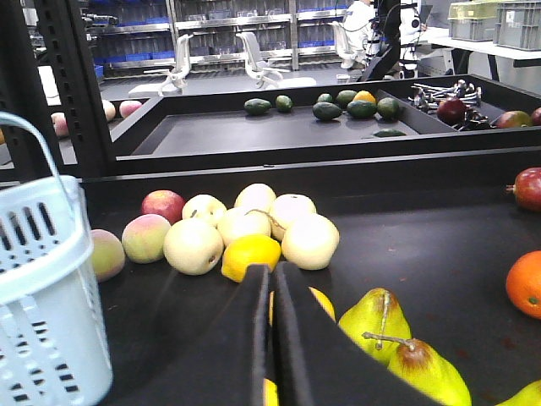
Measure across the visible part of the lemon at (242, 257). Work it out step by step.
Actual span: about 8.6 cm
Edges: (222, 265), (279, 245)
Span in the image = sqrt((279 - 222)^2 + (265 - 245)^2) = 60 px
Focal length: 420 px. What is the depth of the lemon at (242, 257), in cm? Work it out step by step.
Depth = focal length * actual span / span in the image = 420 * 8.6 / 60 = 60.2 cm
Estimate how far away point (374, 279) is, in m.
0.581
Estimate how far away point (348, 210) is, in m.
0.783
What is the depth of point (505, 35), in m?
2.246
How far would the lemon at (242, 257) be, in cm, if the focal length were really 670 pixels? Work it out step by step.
Depth = focal length * actual span / span in the image = 670 * 8.6 / 60 = 96.0 cm
